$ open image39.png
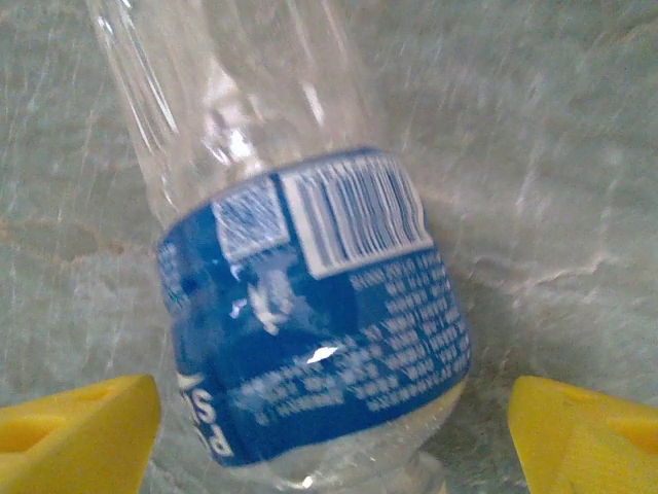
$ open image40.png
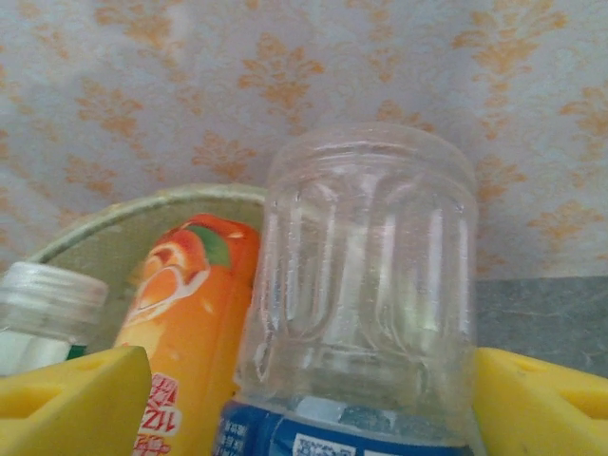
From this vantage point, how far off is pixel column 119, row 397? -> About 79 mm.
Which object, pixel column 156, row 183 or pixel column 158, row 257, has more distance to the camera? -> Pixel column 156, row 183 sits farther back.
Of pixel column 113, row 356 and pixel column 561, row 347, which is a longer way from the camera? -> The more distant is pixel column 561, row 347.
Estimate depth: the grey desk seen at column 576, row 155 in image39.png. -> The camera is 111 mm from the grey desk seen at column 576, row 155 in image39.png.
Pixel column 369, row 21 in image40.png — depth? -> Close to 219 mm.
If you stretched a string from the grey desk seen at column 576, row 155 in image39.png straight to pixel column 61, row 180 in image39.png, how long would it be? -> It comes to 190 mm.
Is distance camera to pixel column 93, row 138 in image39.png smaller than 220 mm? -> Yes.
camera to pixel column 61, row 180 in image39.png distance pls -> Roughly 167 mm.
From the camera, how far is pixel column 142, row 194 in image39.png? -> About 154 mm.
